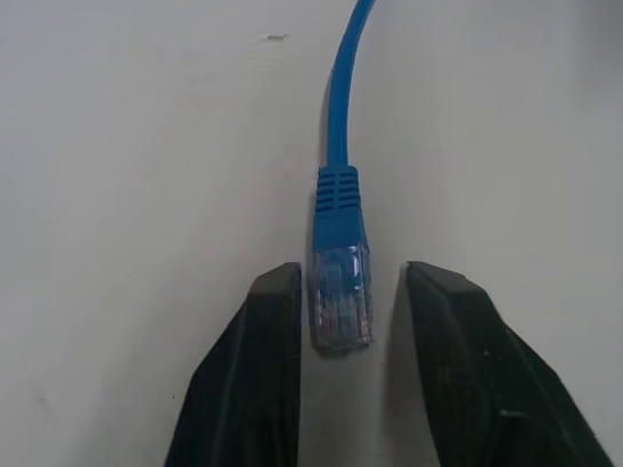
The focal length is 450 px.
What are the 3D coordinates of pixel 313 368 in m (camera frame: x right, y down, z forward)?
(0.001, 0.029, 0.098)

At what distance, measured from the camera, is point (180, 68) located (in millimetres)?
135

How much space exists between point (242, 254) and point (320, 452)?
1.86 inches

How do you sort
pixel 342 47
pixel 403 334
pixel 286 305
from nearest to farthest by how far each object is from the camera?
pixel 286 305
pixel 403 334
pixel 342 47

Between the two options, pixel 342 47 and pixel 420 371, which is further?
pixel 342 47

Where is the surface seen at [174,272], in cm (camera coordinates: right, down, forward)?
(-3.2, 0.9, 10.6)

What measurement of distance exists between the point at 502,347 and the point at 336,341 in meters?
0.038

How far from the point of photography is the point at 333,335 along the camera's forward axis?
0.096m

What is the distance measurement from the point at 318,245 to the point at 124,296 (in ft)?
0.151

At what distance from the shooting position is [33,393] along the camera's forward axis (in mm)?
96

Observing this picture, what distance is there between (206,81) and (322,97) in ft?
0.114

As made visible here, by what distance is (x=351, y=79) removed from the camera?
130mm

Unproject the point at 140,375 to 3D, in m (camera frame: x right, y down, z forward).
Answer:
(-0.037, 0.031, 0.096)

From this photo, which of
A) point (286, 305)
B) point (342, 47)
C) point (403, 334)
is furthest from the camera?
point (342, 47)

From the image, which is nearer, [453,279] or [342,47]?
[453,279]

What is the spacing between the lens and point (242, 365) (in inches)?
2.61

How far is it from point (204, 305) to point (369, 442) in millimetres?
46

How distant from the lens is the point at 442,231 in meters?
0.112

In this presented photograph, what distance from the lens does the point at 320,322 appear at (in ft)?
0.320

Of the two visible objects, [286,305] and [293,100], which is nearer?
[286,305]

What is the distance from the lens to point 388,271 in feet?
0.353

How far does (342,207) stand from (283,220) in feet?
0.055

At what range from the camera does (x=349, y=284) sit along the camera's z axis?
0.098 metres
